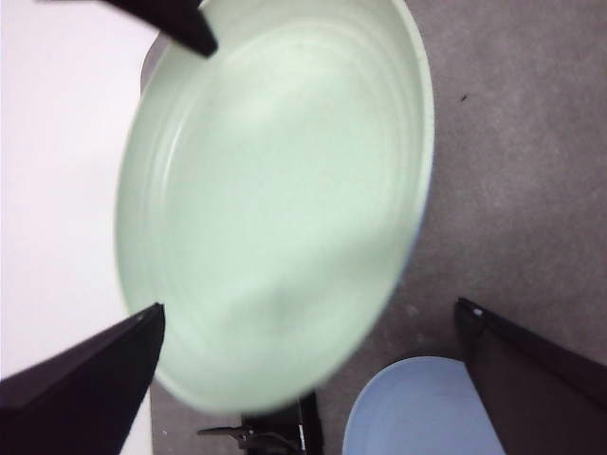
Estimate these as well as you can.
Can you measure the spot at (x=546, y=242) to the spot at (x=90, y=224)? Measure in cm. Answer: My estimate is 72.4 centimetres.
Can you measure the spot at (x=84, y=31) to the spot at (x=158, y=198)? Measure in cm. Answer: My estimate is 80.0 centimetres.
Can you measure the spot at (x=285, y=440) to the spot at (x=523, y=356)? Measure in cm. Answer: My estimate is 37.4 centimetres.
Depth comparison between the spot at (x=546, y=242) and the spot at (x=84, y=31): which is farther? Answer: The spot at (x=84, y=31) sits farther back.
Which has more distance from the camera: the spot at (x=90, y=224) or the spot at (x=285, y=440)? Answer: Farther: the spot at (x=90, y=224)
